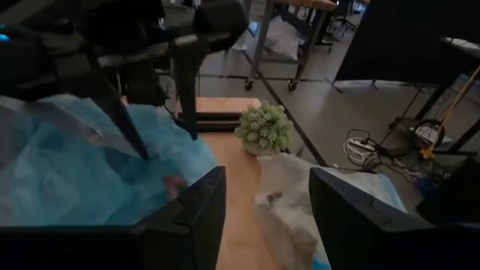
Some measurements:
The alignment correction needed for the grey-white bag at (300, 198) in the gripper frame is 0.102 m to the right and 0.241 m down.
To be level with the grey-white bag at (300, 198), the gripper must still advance 0.323 m.
